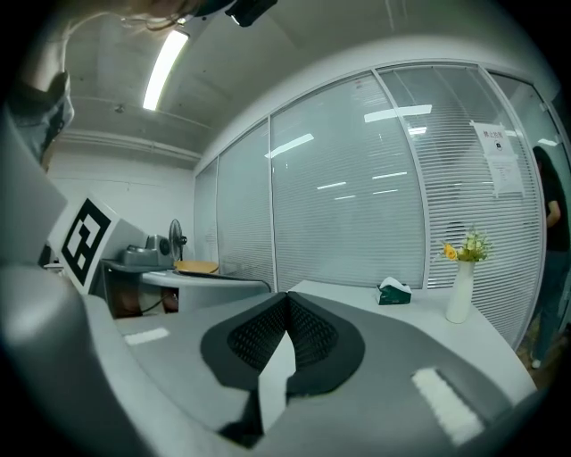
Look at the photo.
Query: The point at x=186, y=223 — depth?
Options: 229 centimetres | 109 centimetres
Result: 229 centimetres
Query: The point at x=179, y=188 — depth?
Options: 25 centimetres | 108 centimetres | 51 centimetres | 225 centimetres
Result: 225 centimetres
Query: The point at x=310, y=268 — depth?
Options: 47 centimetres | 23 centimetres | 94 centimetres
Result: 94 centimetres
